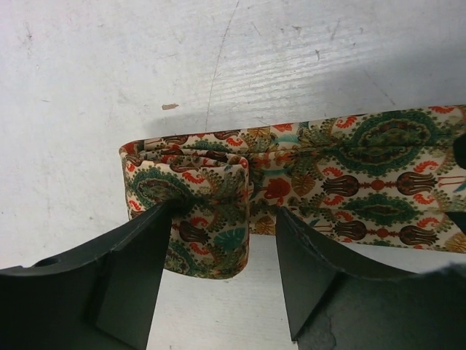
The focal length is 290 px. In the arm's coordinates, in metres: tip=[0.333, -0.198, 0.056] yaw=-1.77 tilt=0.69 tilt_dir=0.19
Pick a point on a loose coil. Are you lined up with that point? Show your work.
Loose coil: pixel (207, 219)
Where the gripper would land if lowered straight down: (221, 211)
Gap right in the picture ≈ -0.002 m
Gap up in the picture ≈ 0.001 m
Picture right, in the arm's axes = (cos(yaw), sin(yaw)) = (cos(-1.77), sin(-1.77)) = (-0.198, -0.980)
Picture up, in the arm's axes = (-sin(yaw), cos(yaw)) = (0.980, -0.198)
Move = gap right × picture right + gap up × picture up = -0.002 × (-0.198, -0.980) + 0.001 × (0.980, -0.198) = (0.001, 0.002) m
Target = tip + move = (0.333, -0.198) + (0.001, 0.002) = (0.334, -0.196) m
Distance to move = √(0.001² + 0.002²) = 0.002 m
Lined up (within 0.02 m)? 0.002 < 0.02, so yes
